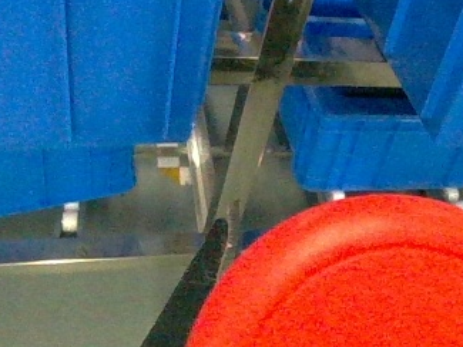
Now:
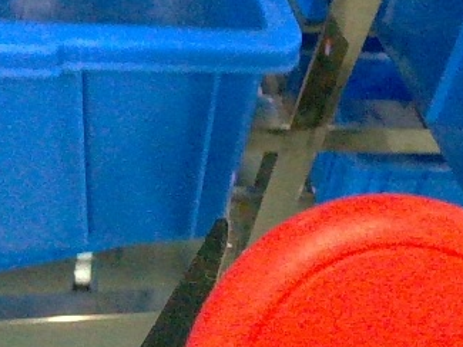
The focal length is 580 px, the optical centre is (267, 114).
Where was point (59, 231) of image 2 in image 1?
[44, 127]
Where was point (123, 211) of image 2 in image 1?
[101, 105]
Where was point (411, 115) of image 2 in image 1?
[372, 51]
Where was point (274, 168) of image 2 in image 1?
[246, 101]
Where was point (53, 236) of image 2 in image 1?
[39, 133]
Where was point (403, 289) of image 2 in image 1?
on the gripper
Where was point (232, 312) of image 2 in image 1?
on the gripper
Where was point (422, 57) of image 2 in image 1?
out of view
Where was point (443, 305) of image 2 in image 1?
on the gripper
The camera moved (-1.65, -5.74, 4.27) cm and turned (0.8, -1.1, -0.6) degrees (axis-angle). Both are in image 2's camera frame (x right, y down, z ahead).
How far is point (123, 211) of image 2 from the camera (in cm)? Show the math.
In image 1: (101, 105)
Lens distortion: small
Corrected for the turn = (101, 105) rotated by (-0.8, 1.1, 0.6) degrees = (113, 111)
Parallax in y = 111 − 211 = -100 px
Pixels from centre = 111 − 114 = -3 px
Depth = (focal length × move down − pixels from centre × move ahead) / parallax = (580 × (-5.74) − (-3) × 4.27) / (-100) = (-3329.2 − (-12.81)) / (-100) = -3316.39 / (-100) = 33.2 cm
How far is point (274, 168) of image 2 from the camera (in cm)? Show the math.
In image 1: (246, 101)
Lens distortion: small
Corrected for the turn = (246, 101) rotated by (-0.8, 1.1, 0.6) degrees = (257, 109)
Parallax in y = 109 − 168 = -59 px
Pixels from centre = 109 − 114 = -5 px
Depth = (focal length × move down − pixels from centre × move ahead) / parallax = (580 × (-5.74) − (-5) × 4.27) / (-59) = (-3329.2 − (-21.35)) / (-59) = -3307.85 / (-59) = 56.1 cm
